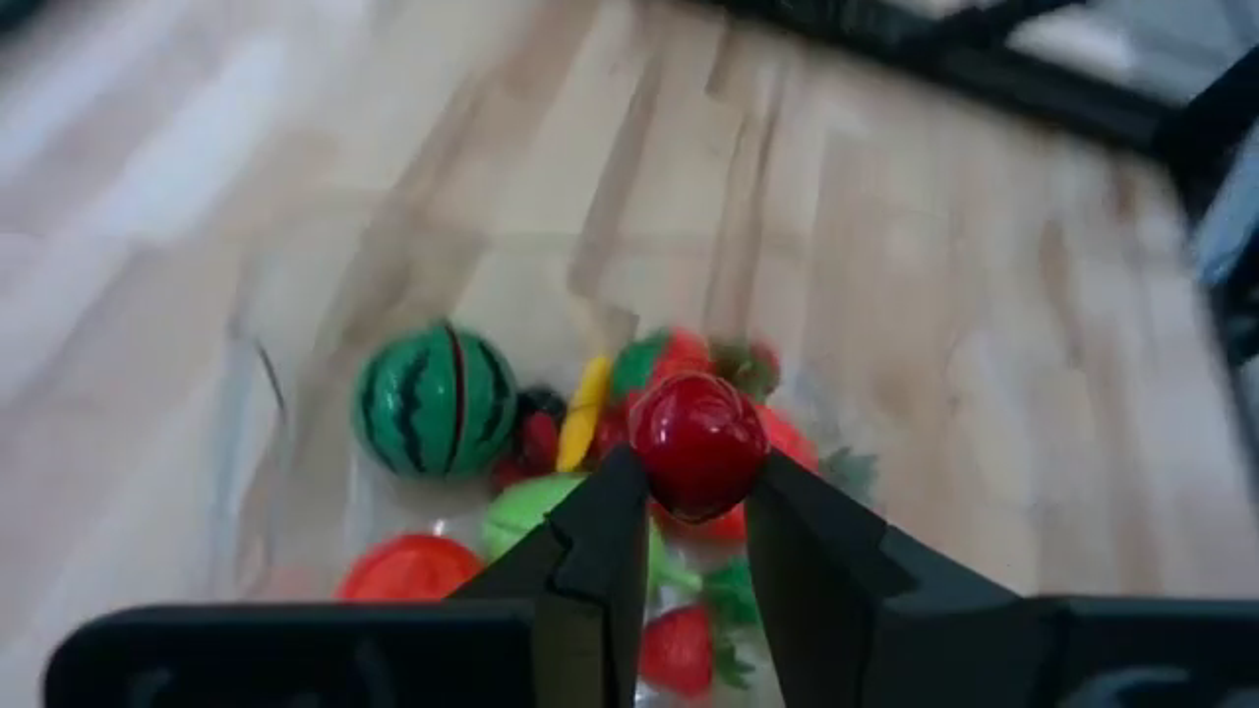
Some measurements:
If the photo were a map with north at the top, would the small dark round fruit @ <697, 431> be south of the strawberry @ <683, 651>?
no

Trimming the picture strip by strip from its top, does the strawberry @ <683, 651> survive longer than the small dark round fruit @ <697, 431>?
yes

